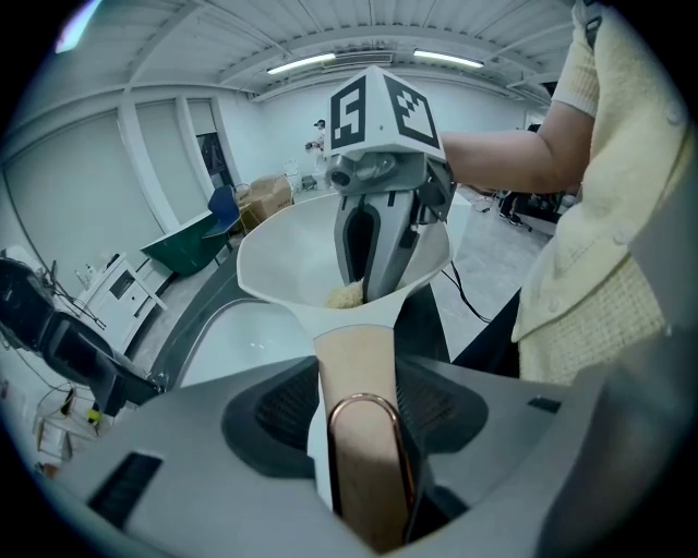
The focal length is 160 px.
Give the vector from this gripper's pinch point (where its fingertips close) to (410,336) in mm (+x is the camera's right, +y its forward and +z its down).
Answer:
(69, 93, 26)

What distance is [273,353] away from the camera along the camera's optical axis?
236mm

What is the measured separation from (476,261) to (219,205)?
2.984 m

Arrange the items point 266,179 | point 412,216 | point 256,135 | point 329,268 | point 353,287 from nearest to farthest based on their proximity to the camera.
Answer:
point 412,216 < point 353,287 < point 329,268 < point 266,179 < point 256,135

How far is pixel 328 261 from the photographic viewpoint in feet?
1.039

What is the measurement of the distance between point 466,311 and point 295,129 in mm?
4930

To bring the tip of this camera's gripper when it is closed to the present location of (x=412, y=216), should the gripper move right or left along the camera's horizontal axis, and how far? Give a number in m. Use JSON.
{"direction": "right", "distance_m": 0.039}

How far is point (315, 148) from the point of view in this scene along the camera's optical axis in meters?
3.441

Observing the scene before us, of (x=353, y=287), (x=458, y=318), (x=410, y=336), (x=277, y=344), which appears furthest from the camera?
(x=458, y=318)

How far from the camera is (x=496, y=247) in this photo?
1.512 metres

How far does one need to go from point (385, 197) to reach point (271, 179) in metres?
2.930

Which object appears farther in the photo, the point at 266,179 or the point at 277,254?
the point at 266,179

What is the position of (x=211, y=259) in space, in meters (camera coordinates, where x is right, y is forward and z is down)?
(-1.972, 1.874, -0.224)

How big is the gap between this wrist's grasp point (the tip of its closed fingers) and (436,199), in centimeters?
13.2

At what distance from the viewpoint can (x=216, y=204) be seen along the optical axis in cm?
162.7

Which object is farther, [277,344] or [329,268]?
[329,268]

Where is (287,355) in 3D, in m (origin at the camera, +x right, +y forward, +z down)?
(-0.101, 0.231, 0.125)

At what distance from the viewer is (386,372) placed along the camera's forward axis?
0.085 m

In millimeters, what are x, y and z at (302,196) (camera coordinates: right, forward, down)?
(-1114, 3391, -1781)

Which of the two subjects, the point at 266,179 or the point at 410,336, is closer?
the point at 410,336

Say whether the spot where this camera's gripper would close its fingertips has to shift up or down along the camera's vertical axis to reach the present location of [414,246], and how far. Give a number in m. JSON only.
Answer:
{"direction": "up", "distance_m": 0.078}

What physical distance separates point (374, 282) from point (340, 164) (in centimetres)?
10.5

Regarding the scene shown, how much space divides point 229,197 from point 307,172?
2.923 m

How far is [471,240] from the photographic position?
5.388ft

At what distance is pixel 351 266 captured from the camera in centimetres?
16.0

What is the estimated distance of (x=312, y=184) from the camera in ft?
12.598

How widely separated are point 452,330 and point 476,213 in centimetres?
218.7
